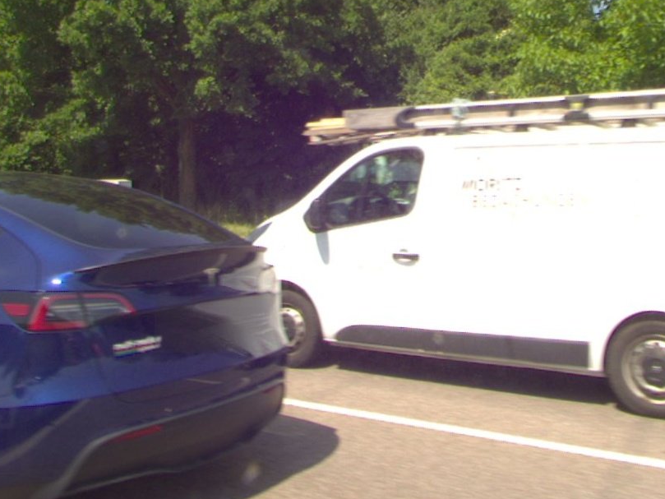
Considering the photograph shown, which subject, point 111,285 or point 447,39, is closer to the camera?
point 111,285

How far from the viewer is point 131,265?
11.1 feet

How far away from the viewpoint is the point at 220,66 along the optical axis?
70.9 ft

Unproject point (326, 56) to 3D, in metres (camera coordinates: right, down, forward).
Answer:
(-0.15, -5.46, 23.37)

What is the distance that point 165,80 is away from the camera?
26.0 metres

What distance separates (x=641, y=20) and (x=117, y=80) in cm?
1427

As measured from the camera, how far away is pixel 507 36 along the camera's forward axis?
928 inches

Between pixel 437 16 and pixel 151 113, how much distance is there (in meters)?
11.7

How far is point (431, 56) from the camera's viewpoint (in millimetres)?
24765

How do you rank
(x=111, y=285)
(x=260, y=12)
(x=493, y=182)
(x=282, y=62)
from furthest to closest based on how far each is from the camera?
(x=282, y=62)
(x=260, y=12)
(x=493, y=182)
(x=111, y=285)

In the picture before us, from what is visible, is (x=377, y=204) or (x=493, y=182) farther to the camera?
(x=377, y=204)

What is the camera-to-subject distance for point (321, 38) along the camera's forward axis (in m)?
22.5

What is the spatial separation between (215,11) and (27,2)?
24.9 feet

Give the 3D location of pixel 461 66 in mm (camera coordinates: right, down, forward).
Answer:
(3840, -5238, 23479)

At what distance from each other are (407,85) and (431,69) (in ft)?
3.65

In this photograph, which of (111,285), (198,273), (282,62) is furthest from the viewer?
(282,62)

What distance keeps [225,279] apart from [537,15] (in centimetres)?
1753

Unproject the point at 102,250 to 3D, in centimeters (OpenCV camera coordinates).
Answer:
(-99, 0, 356)

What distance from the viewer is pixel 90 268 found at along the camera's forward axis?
3463 mm

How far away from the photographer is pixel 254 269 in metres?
4.04

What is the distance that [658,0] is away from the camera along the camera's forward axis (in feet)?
49.6

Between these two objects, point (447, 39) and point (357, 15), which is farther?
point (447, 39)

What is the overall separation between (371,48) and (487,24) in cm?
460
